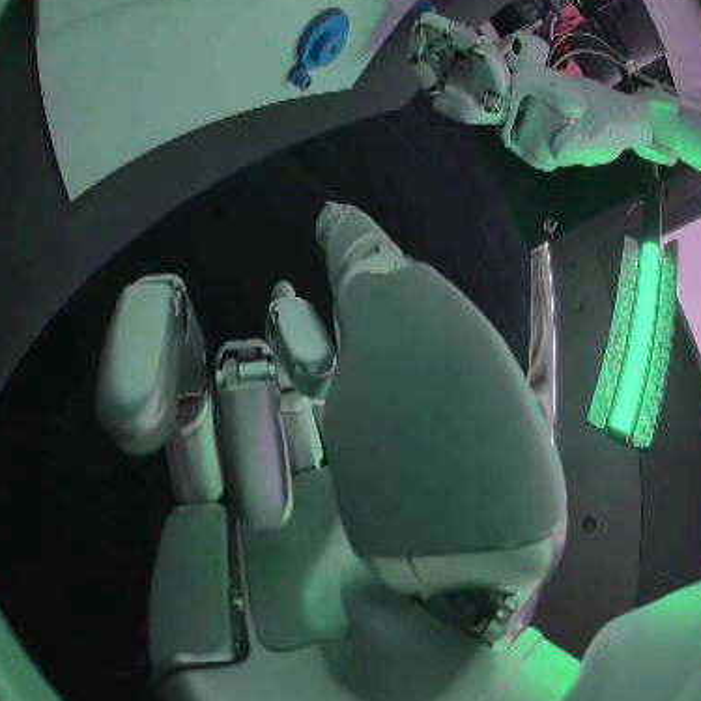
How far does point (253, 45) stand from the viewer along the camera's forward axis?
135 millimetres

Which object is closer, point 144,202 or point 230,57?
point 230,57

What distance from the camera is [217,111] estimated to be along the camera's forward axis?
6.78 inches

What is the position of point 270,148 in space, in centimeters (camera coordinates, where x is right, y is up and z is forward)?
(-12.5, 24.0, 32.1)

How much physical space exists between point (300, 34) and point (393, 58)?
271 mm

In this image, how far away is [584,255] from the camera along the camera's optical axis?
6.063ft

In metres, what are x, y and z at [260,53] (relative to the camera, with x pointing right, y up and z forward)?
(-0.081, 0.200, 0.148)

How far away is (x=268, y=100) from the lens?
214 mm

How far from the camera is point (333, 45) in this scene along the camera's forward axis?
0.176 m

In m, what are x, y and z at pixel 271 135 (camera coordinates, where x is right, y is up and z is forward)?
(-0.115, 0.240, 0.296)

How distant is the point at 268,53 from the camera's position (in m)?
0.153

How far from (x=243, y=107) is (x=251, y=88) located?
2.1 cm

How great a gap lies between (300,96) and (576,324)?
7.864ft

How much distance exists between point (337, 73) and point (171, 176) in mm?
240

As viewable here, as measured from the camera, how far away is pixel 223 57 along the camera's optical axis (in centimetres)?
12.5

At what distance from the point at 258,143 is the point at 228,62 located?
16.4 cm

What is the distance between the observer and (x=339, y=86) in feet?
0.970

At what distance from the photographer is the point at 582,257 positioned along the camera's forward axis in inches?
73.34

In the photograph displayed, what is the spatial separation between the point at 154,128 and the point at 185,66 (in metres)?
0.047
